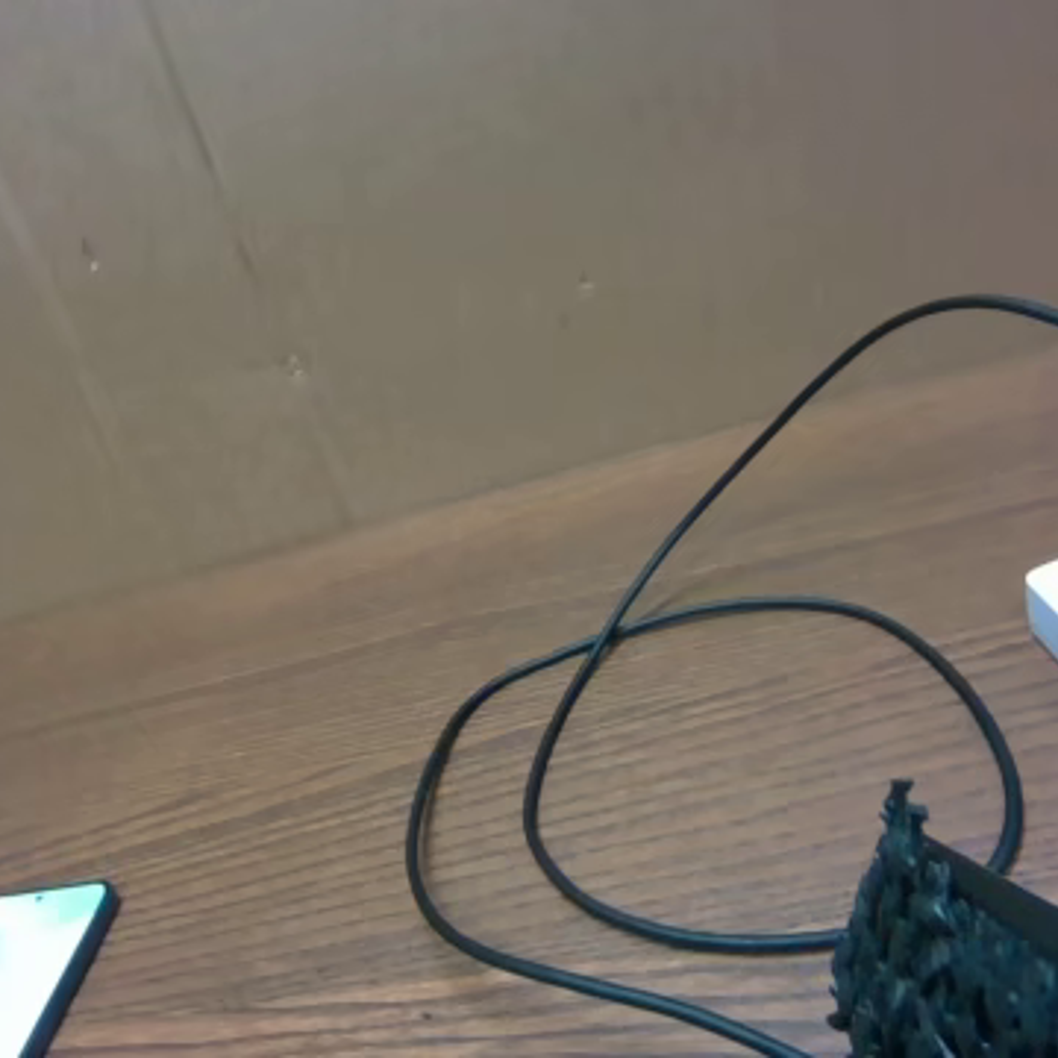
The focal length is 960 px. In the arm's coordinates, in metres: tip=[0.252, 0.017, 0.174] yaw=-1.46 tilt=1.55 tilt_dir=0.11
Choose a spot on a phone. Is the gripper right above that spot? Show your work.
Phone: at (4, 983)
Spot straight below the gripper: below the picture
Gap right in the picture ≈ -0.229 m
Gap up in the picture ≈ 0.183 m
Picture right, in the arm's axes = (cos(yaw), sin(yaw)) = (cos(-1.46), sin(-1.46)) = (0.111, -0.994)
Picture up, in the arm's axes = (-sin(yaw), cos(yaw)) = (0.994, 0.111)
Move = gap right × picture right + gap up × picture up = -0.229 × (0.111, -0.994) + 0.183 × (0.994, 0.111) = (0.156, 0.248) m
Target = tip + move = (0.252, 0.017) + (0.156, 0.248) = (0.408, 0.265) m
Length of the move = √(0.156² + 0.248²) = 0.293 m
Lined up (within 0.02 m)? 0.293 ≥ 0.02, so no
